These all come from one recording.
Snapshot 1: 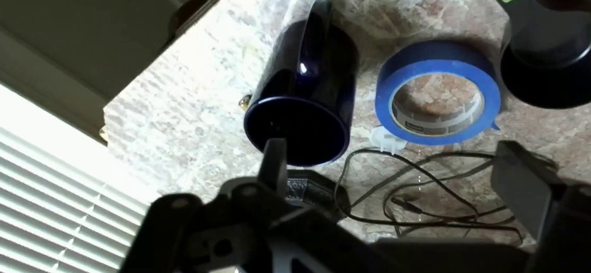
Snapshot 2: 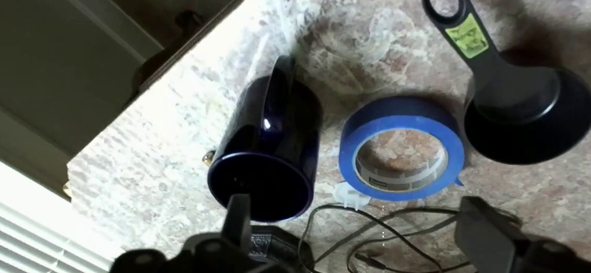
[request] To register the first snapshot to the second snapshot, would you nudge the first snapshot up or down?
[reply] down
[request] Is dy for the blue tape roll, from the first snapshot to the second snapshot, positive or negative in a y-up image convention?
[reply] negative
